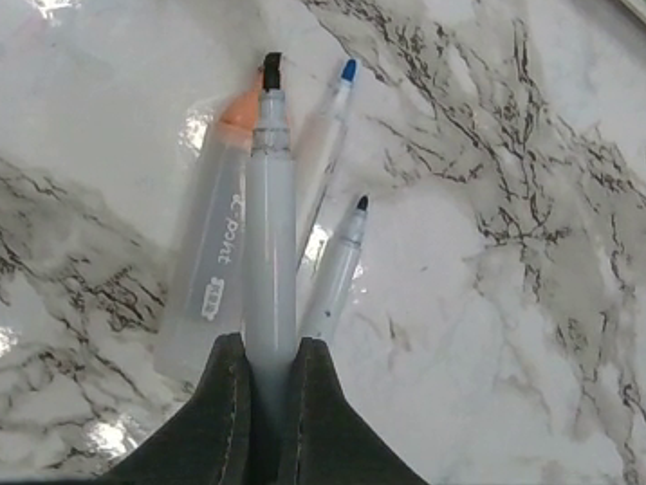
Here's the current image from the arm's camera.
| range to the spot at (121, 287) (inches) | 8.6 |
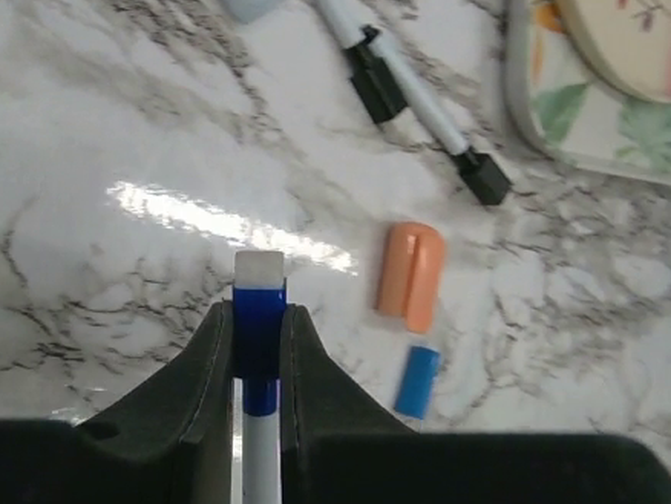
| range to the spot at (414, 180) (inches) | 10.5 |
